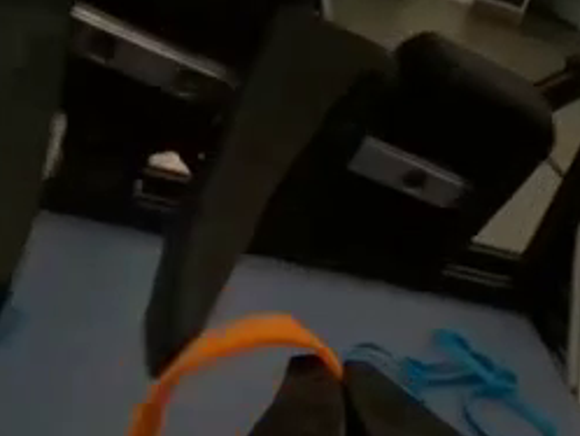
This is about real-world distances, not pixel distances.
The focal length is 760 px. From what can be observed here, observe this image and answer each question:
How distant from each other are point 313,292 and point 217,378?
134 millimetres

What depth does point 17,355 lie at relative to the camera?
0.397m

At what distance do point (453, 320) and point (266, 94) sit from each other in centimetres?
45.3

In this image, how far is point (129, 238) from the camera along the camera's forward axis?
1.746 feet

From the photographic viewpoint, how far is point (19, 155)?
0.383 ft

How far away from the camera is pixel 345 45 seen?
15.7 cm

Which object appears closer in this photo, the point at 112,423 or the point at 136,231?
the point at 112,423

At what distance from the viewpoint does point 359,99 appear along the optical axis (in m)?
0.162

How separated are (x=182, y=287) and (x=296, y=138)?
0.045 meters

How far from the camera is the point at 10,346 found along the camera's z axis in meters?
0.401

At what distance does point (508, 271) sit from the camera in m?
0.629

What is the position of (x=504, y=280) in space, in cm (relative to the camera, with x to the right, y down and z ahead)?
(17.6, 5.2, 62.0)

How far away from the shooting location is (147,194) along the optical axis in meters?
0.559

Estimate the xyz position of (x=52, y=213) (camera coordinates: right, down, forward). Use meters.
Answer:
(-0.168, -0.003, 0.532)

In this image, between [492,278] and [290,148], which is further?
[492,278]

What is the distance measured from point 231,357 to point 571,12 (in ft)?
15.429

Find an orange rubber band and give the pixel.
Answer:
[243,336]
